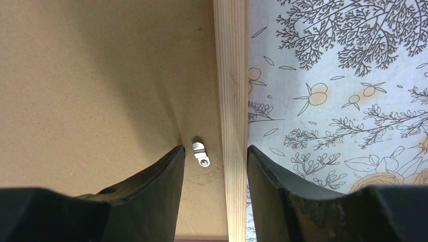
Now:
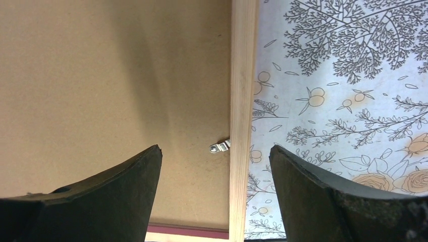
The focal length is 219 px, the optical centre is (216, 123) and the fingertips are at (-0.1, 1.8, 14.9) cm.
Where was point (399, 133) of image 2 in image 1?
[414, 129]
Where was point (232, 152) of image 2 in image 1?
[226, 165]
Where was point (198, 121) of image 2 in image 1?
[182, 132]
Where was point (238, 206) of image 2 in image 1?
[237, 221]
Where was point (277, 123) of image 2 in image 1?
[273, 126]
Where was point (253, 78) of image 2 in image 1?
[245, 80]
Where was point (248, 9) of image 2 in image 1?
out of view
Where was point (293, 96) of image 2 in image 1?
[290, 94]
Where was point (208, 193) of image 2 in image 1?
[202, 207]
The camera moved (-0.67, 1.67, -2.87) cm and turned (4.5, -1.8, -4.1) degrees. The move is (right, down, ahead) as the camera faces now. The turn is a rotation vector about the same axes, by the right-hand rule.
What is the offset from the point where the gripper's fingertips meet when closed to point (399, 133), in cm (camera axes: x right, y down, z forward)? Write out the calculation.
Match in image 1: (414, 129)
Lens distortion: small
Corrected for the turn = (414, 129) rotated by (-4.5, 1.8, 4.1) degrees = (427, 162)
Parallax in y = 162 - 133 = 29 px
Pixels from centre = 162 - 123 = 39 px
Depth = (focal length * move down - pixels from centre * move ahead) / parallax = (219 * 1.67 - 39 * (-2.87)) / 29 = (365.73 - (-111.93)) / 29 = 477.66 / 29 = 16.5 cm
Right of the camera ≈ 14.1 cm
Down from the camera ≈ 0.8 cm
Offset = (right, down, depth) - fingertips = (14.1, 0.8, 16.5) - (-0.1, 1.8, 14.9) = (14.2, -1.0, 1.6) cm
Would closing now pinch that exact spot? no
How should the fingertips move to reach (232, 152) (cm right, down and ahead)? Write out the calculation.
Match in image 1: (226, 165)
Lens distortion: small
Corrected for the turn = (226, 165) rotated by (-4.5, 1.8, 4.1) degrees = (229, 184)
Parallax in y = 184 - 152 = 32 px
Pixels from centre = 184 - 123 = 61 px
Depth = (focal length * move down - pixels from centre * move ahead) / parallax = (219 * 1.67 - 61 * (-2.87)) / 32 = (365.73 - (-175.07)) / 32 = 540.8 / 32 = 16.9 cm
Right of the camera = (x - centre x) * depth / focal length = (232 - 216) * 16.9 / 219 = 1.2 cm
Down from the camera = (y - centre y) * depth / focal length = (152 - 123) * 16.9 / 219 = 2.2 cm
Offset = (right, down, depth) - fingertips = (1.2, 2.2, 16.9) - (-0.1, 1.8, 14.9) = (1.3, 0.4, 2.0) cm
Would closing now pinch that exact spot? maybe
